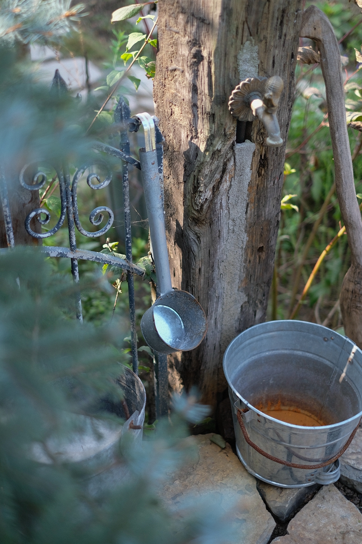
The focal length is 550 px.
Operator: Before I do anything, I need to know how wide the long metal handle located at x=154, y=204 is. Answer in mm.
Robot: 27 millimetres
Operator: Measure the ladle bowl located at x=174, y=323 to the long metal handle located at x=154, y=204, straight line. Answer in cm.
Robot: 24.7 centimetres
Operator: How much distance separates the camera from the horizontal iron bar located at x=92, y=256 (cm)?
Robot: 103.0 centimetres
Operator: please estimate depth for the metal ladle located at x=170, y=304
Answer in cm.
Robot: 109.6 centimetres
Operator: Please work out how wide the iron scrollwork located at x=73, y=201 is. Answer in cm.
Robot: 15.9 centimetres
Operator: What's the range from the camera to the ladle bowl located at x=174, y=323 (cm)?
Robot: 110.1 centimetres
